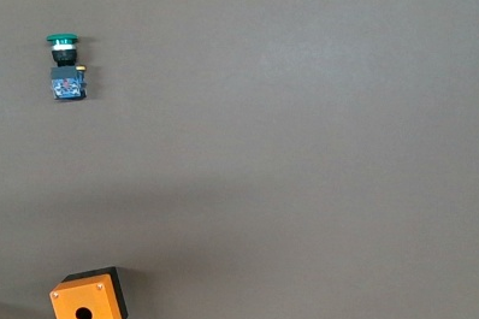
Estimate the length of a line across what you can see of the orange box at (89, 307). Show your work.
Real size ≈ 8.7 cm
Edge pixels: (56, 314), (123, 300)
Size in the image = √((123 - 56)² + (314 - 300)²) = 68 px
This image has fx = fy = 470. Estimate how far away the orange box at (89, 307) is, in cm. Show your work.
Distance from the camera = focal length × real size / size in the image = 470 × 8.7 / 68 = 60.1 cm
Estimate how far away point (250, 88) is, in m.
0.60
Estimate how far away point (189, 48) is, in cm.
59.2
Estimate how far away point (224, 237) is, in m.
0.64
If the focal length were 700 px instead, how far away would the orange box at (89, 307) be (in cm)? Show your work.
Distance from the camera = focal length × real size / size in the image = 700 × 8.7 / 68 = 89.6 cm
